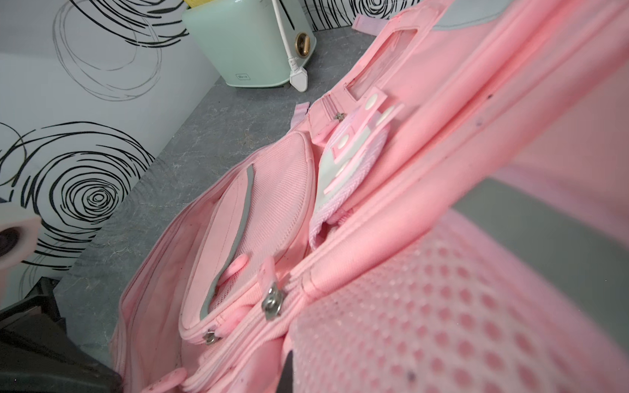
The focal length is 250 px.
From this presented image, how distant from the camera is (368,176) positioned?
0.137 m

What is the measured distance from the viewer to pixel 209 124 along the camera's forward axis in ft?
1.723

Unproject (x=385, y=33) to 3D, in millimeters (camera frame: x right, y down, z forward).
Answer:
(73, -158, 260)

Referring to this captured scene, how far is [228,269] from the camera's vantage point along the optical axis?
21.4 centimetres

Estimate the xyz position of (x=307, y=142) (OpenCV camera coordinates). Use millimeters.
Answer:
(-7, -49, 246)

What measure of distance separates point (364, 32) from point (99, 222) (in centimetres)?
64.2

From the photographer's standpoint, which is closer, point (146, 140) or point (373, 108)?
point (373, 108)

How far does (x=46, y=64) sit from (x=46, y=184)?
7.93 inches

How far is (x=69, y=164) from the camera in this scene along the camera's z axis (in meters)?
0.482

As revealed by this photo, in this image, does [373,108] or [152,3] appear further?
[152,3]

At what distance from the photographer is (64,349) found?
0.519 feet

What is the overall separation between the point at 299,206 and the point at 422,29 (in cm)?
15.8

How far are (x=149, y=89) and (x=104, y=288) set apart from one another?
1.312ft

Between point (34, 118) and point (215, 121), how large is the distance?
304mm

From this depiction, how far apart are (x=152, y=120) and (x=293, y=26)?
39.8cm

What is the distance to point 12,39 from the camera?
0.399 m

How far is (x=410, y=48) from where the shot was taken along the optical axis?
0.186m

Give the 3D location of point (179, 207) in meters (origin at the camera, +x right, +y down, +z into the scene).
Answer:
(-0.241, 0.018, 0.446)

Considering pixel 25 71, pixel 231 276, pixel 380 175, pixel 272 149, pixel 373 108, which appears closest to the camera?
pixel 380 175

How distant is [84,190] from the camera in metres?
0.505

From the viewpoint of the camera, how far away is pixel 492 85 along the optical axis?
0.113 m

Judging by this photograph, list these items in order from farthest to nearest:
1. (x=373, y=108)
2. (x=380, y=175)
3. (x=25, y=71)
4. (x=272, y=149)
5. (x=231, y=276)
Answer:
(x=25, y=71)
(x=272, y=149)
(x=231, y=276)
(x=373, y=108)
(x=380, y=175)

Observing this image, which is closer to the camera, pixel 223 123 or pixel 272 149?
pixel 272 149
